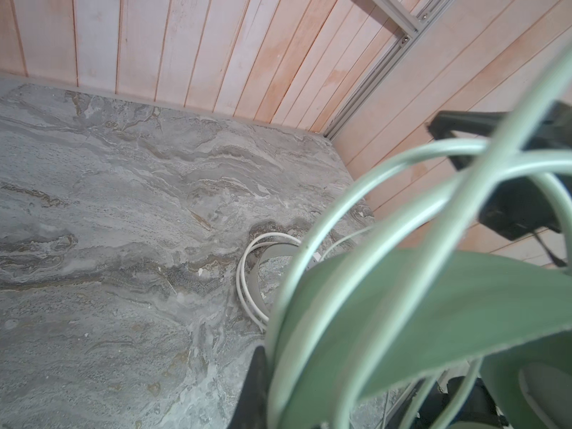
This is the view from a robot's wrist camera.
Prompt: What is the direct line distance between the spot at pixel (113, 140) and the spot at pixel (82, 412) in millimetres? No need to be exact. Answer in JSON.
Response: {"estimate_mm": 383}

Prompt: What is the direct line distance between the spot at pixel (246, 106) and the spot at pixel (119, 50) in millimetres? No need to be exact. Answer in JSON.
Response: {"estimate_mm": 320}

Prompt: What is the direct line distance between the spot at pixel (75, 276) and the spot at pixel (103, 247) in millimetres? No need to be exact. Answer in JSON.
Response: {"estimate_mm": 48}

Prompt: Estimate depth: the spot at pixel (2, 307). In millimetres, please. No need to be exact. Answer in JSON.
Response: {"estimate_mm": 244}

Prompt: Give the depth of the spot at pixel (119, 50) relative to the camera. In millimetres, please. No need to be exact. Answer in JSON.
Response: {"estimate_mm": 452}

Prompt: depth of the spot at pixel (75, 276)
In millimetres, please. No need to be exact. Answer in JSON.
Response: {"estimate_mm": 294}

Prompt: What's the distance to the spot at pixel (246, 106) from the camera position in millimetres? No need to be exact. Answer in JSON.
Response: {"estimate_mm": 697}

